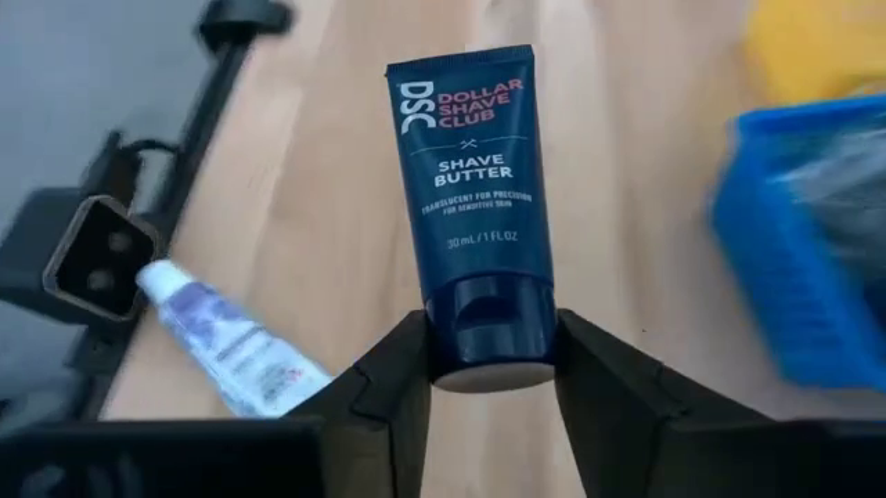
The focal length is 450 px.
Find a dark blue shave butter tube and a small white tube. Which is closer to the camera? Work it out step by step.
Dark blue shave butter tube: at (468, 201), depth ~ 9.3 cm
Small white tube: at (227, 345), depth ~ 18.0 cm
Compare the depths: 9.3 < 18.0
Closer to the camera: dark blue shave butter tube
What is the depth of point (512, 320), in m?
0.087
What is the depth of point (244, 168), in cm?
24.0
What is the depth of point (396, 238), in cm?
22.0
